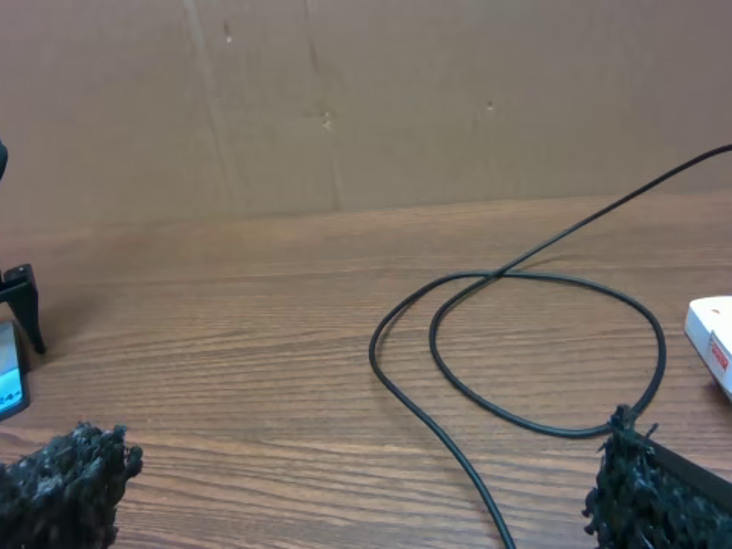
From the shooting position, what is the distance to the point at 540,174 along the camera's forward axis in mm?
590

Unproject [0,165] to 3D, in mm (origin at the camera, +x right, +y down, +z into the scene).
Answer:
(-300, -90, 402)

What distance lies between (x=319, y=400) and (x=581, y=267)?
0.273 m

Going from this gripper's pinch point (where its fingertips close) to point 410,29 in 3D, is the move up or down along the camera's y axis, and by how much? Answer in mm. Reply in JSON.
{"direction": "up", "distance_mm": 300}

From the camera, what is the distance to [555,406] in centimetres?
32.4

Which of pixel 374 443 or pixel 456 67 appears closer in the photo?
pixel 374 443

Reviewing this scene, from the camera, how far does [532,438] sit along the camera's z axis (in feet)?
0.996

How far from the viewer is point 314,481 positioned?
0.299 metres

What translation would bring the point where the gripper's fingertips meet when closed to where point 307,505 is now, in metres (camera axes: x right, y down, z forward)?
(-0.034, 0.099, 0.190)

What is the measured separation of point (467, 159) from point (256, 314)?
0.314 m

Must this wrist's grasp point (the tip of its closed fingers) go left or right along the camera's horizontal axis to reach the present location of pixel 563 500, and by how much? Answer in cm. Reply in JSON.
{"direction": "right", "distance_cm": 10.7}

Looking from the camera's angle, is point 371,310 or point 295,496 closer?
point 295,496

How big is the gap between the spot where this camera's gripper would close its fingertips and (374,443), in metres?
0.235

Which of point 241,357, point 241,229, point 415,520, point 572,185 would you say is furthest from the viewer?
point 241,229

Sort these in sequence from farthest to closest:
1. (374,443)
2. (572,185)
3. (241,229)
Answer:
(241,229) → (572,185) → (374,443)

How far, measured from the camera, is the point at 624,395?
323 millimetres

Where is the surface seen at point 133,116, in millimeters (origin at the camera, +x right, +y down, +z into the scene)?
(-301, -204, 636)

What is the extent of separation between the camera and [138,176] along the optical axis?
0.679m

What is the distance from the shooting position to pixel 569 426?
0.308 metres

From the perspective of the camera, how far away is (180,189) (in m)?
0.678

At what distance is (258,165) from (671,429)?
20.81 inches

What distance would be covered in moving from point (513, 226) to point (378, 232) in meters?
0.151

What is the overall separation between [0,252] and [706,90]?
91.4 centimetres

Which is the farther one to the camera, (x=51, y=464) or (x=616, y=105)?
(x=616, y=105)

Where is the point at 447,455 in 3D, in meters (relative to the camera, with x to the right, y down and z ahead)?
(0.050, 0.110, 0.302)

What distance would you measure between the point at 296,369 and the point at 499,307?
179 mm

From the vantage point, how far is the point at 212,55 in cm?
58.1
